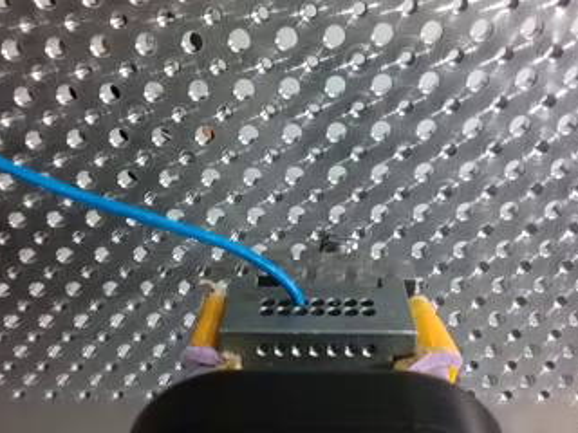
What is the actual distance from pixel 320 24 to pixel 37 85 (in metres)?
0.13

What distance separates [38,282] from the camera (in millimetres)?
292

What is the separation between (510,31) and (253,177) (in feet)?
0.41

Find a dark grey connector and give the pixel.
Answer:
(318, 316)

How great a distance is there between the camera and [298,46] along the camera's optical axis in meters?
0.23

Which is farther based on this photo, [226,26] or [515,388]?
[515,388]

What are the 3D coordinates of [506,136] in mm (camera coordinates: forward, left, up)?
(238, -96, 36)

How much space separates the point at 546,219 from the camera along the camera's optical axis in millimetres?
251

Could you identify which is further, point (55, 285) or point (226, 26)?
point (55, 285)

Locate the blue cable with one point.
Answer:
[105, 206]

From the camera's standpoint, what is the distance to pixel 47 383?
1.048ft

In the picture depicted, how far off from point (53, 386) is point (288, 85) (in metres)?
0.22

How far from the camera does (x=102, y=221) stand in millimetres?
276

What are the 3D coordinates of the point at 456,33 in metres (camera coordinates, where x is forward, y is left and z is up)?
(0.224, -0.069, 0.075)

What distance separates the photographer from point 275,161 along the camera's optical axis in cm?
25.3

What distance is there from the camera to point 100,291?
0.954 ft

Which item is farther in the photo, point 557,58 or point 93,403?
point 93,403

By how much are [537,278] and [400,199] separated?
81 mm

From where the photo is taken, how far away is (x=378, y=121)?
0.24m
